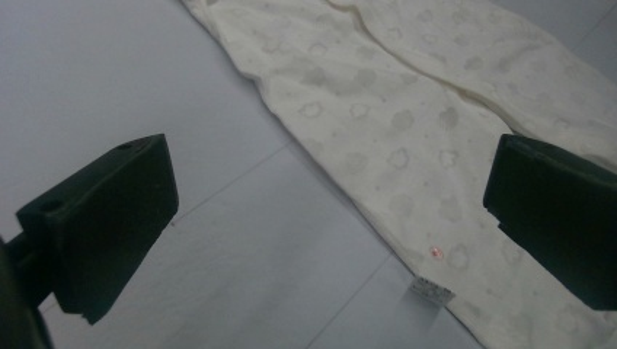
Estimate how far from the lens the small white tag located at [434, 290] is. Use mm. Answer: 159
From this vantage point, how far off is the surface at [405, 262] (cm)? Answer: 17.9
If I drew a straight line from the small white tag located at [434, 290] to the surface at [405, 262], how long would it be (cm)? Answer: 2.3
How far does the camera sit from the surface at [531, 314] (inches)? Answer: 6.9
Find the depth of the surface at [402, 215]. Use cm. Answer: 19.1
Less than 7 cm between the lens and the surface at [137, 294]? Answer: no
